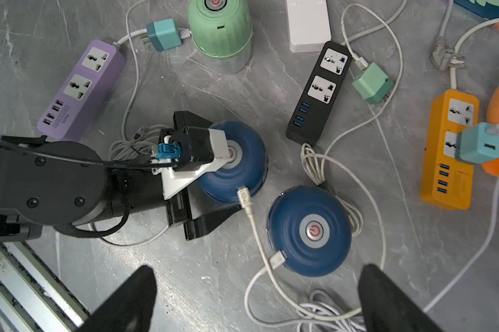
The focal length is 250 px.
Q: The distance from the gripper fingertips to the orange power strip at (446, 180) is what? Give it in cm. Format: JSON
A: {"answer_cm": 35.8}
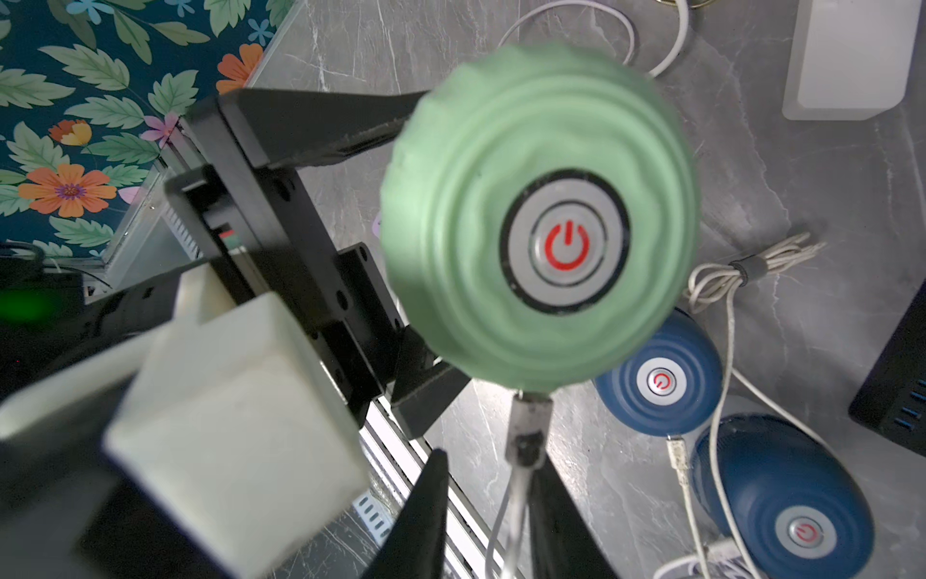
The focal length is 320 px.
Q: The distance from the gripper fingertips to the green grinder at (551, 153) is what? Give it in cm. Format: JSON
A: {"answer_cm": 8.2}
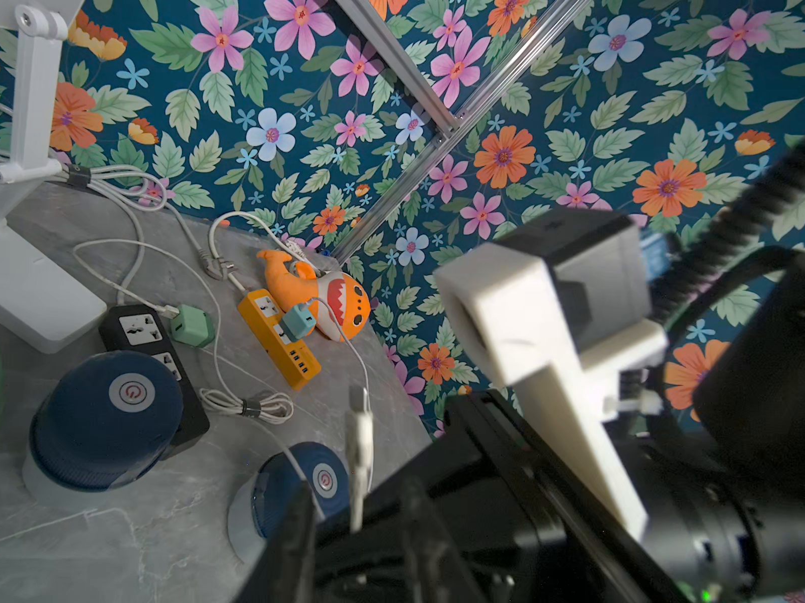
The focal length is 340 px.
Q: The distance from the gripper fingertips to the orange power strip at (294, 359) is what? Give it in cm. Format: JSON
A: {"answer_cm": 42.6}
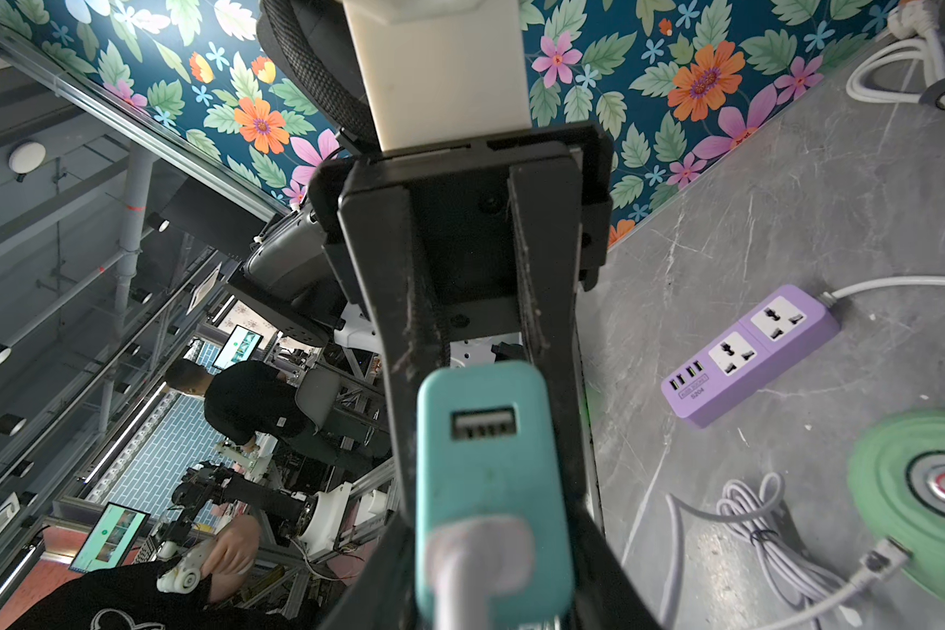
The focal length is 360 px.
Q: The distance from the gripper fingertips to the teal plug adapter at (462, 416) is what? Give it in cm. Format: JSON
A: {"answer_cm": 3.6}
